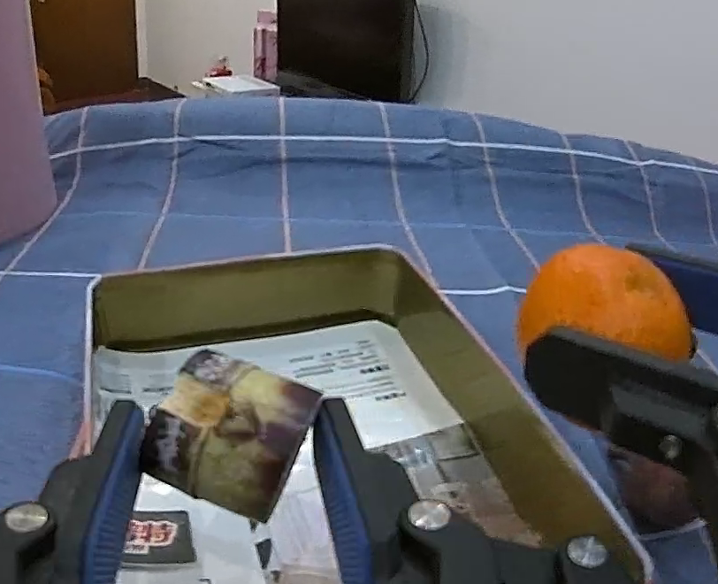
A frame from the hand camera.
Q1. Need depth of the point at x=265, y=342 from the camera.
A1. 0.264 metres

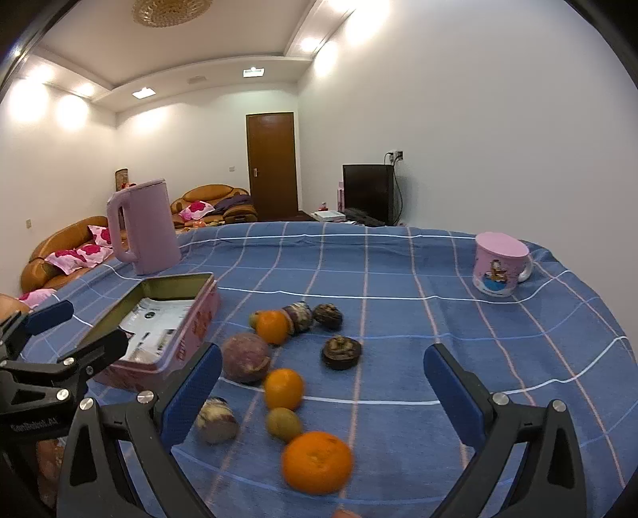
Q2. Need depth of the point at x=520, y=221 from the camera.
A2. 0.805 metres

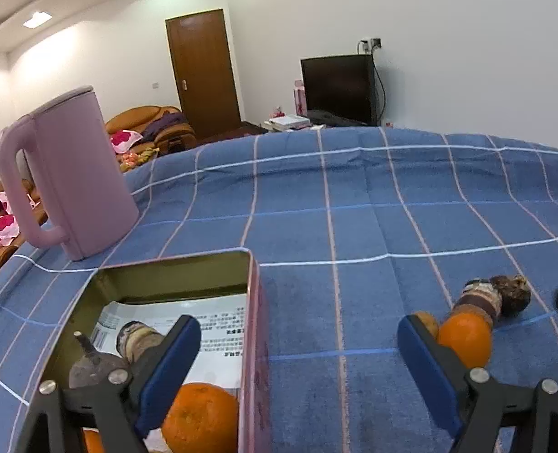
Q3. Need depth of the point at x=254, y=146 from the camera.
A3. 0.381 metres

